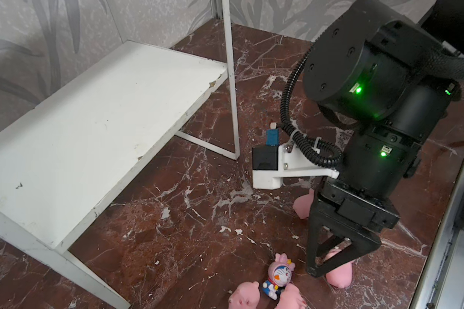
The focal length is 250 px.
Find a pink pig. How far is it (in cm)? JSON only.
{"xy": [244, 300], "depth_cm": 29.4}
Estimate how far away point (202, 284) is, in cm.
34.4
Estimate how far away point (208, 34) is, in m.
0.74
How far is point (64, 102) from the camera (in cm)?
33.0
